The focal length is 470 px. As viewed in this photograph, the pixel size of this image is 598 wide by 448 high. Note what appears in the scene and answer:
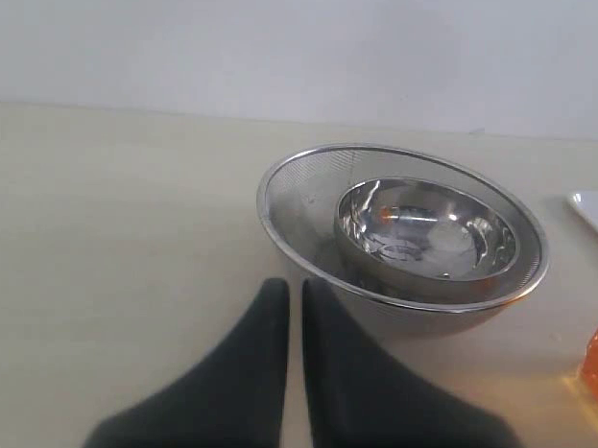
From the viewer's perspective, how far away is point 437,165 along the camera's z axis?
0.36 m

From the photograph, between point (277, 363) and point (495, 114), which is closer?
point (277, 363)

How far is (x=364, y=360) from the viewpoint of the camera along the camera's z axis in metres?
0.08

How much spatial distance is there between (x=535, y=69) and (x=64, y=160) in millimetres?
622

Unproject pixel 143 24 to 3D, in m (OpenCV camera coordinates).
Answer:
(-0.196, -0.252, 0.589)

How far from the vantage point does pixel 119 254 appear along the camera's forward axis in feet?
1.31

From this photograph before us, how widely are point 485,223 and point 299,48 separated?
1.335ft

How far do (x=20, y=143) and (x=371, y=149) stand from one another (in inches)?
16.40

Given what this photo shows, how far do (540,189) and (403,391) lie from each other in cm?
59.7

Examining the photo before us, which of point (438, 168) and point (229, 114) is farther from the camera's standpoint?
point (229, 114)

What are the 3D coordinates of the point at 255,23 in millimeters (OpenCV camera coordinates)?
(-55, -257, 597)

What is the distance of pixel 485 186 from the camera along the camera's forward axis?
1.088ft

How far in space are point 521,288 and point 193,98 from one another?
52.5 centimetres

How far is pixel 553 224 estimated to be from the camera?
51.8 centimetres

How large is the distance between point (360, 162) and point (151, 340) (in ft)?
0.65

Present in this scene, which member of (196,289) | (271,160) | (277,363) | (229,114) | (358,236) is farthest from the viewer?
(229,114)

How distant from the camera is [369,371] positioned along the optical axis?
71 mm

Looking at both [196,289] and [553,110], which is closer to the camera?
[196,289]

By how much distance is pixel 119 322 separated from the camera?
0.34 m

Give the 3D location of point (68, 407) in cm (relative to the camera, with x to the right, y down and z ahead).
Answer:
(-13.5, 10.7, 28.5)

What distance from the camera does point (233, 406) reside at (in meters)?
0.06

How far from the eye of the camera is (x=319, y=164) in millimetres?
348

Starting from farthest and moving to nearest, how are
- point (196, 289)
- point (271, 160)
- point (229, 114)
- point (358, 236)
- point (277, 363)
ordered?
1. point (229, 114)
2. point (271, 160)
3. point (196, 289)
4. point (358, 236)
5. point (277, 363)
